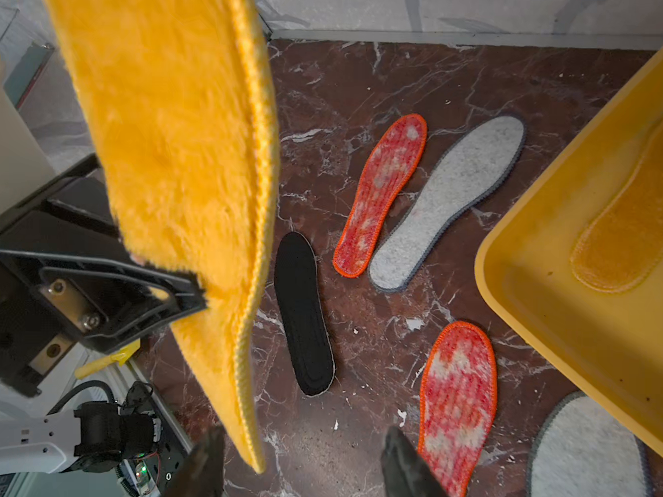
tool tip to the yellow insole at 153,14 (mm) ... 106
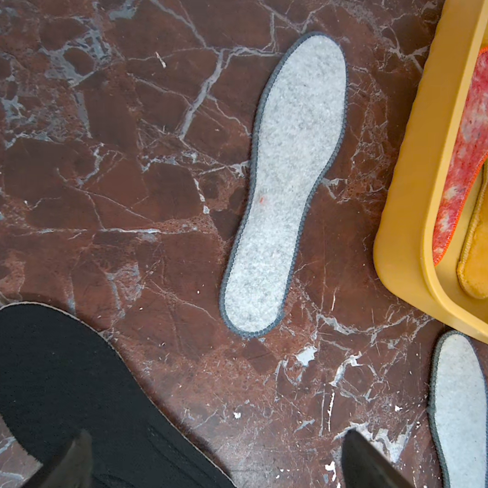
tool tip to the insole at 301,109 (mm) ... 264
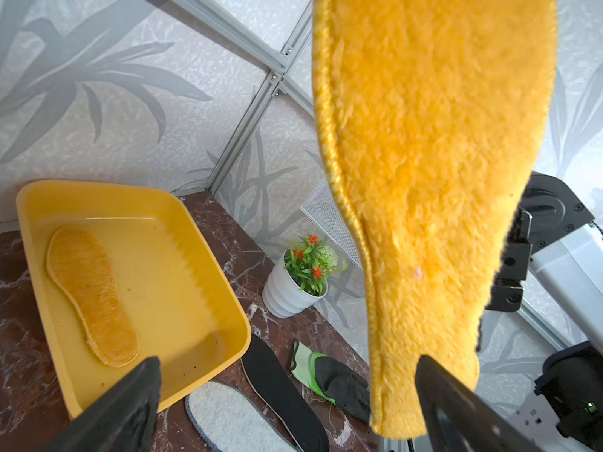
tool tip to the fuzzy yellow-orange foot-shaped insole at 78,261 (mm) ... 442
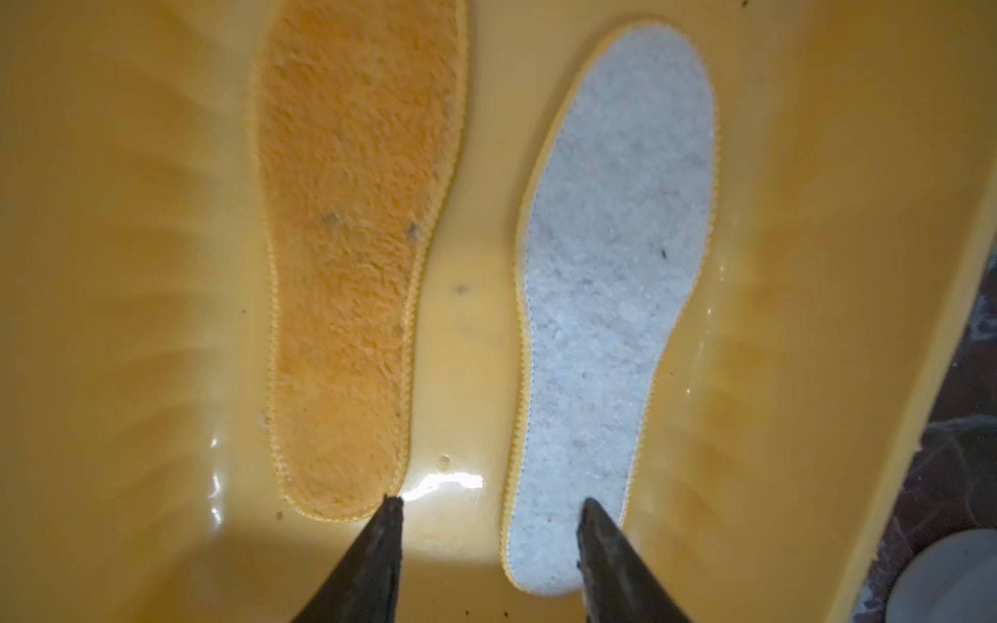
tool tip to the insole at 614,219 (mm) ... 112
